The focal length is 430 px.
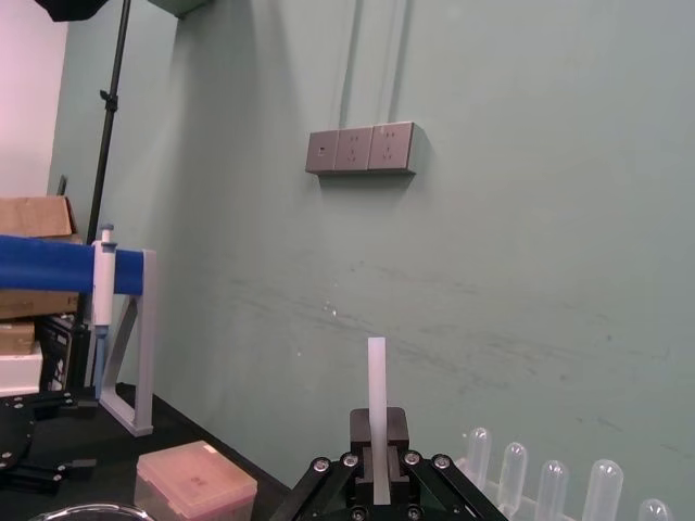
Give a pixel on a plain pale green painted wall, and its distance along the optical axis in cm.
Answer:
(521,239), 66.3 cm

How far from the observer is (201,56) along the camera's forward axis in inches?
52.52

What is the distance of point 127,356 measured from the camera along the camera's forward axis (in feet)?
4.788

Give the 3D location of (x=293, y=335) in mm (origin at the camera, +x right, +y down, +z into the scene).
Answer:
(-132, 156, 974)

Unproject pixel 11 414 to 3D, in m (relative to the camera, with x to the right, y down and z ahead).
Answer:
(-0.316, 0.136, 0.394)

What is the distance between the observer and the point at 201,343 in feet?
4.000

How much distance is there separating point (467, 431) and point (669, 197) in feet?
1.470

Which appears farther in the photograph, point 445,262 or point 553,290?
point 445,262

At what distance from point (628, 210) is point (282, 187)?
2.366 ft

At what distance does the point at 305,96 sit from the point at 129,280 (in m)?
0.601

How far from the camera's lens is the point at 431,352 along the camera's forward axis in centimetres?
74.8

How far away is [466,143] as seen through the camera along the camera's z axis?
0.735 meters

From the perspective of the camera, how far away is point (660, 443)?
1.752ft

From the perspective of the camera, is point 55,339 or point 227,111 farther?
point 55,339

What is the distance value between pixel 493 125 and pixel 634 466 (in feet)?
1.753

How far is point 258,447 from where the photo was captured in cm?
102.6

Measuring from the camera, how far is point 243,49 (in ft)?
3.892

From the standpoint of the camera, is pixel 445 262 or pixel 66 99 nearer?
pixel 445 262
